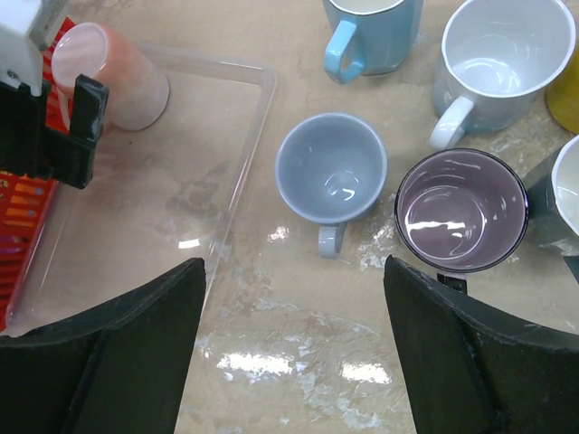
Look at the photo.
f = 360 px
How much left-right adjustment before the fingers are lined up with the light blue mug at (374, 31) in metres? Right: 0.063 metres
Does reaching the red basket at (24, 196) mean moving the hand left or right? Left
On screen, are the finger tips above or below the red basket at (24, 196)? Below
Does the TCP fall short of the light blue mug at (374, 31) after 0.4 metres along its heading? No
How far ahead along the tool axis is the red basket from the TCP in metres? ~0.200 metres
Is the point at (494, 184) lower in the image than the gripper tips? No
